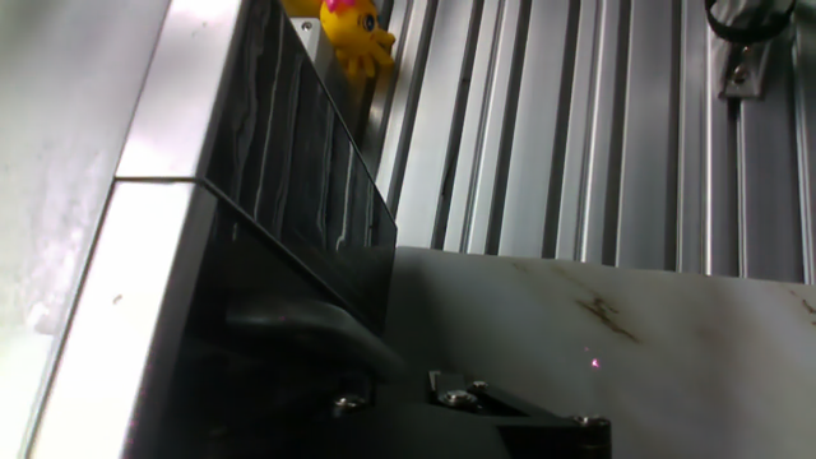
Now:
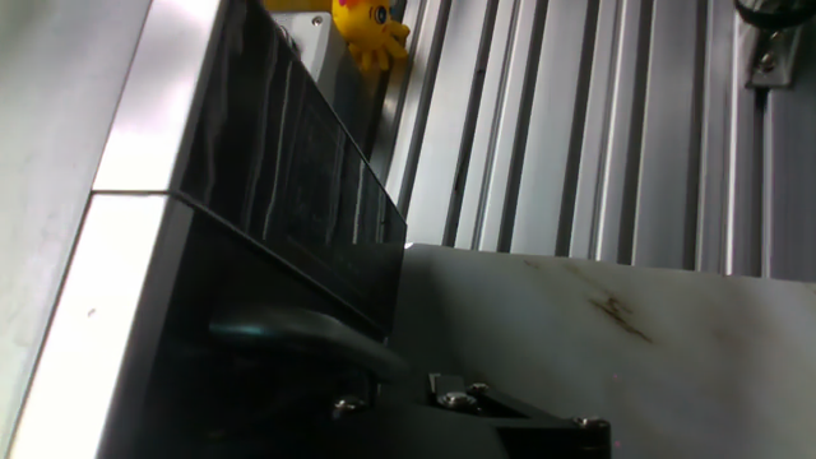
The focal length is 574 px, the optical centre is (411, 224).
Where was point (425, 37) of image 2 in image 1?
[410, 45]
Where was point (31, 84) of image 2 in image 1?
[46, 73]
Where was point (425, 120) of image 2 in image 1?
[411, 126]
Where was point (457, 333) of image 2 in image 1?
[446, 335]
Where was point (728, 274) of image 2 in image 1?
[708, 275]
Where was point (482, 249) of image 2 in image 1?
[470, 252]
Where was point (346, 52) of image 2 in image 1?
[333, 59]
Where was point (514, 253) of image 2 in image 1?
[502, 255]
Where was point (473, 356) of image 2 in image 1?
[463, 358]
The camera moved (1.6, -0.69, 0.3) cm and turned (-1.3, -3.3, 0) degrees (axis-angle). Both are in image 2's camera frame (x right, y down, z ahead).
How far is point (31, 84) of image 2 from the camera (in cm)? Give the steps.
Match in image 1: (46, 73)
Lens distortion: small
With the camera's turn undone = (46, 73) rotated by (1.3, 3.3, 0) degrees = (89, 64)
Parallax in x = 89 - 31 = 58 px
Pixels from centre = 89 - 411 = -322 px
Depth = (focal length × move right - pixels from centre × move ahead) / parallax = (574 × 1.6 - (-322) × 0.3) / 58 = (918.4 - (-96.6)) / 58 = 1015 / 58 = 17.5 cm
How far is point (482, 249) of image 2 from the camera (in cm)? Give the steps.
Match in image 1: (470, 252)
Lens distortion: small
With the camera's turn undone = (470, 252) rotated by (1.3, 3.3, 0) degrees = (504, 239)
Parallax in x = 504 - 482 = 22 px
Pixels from centre = 504 - 411 = 93 px
Depth = (focal length × move right - pixels from centre × move ahead) / parallax = (574 × 1.6 - 93 × 0.3) / 22 = (918.4 - 27.9) / 22 = 890.5 / 22 = 40.5 cm
